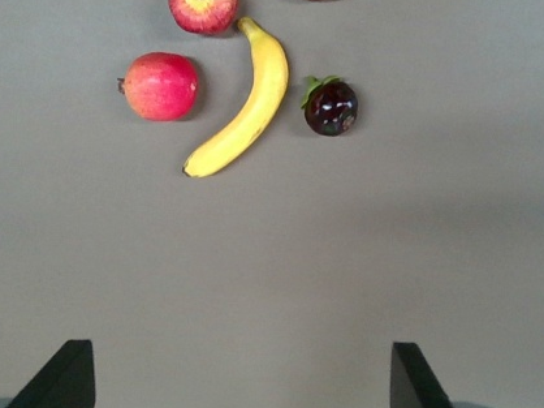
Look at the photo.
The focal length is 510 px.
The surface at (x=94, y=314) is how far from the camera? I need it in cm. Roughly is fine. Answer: about 67cm
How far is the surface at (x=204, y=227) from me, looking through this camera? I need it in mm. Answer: about 631mm
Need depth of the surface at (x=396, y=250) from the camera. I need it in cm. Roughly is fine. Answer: about 62cm
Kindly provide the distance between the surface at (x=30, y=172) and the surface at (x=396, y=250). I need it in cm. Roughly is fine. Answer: about 46cm
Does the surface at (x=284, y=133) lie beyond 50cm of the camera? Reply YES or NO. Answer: YES
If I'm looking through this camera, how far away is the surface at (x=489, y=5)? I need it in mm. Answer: about 539mm
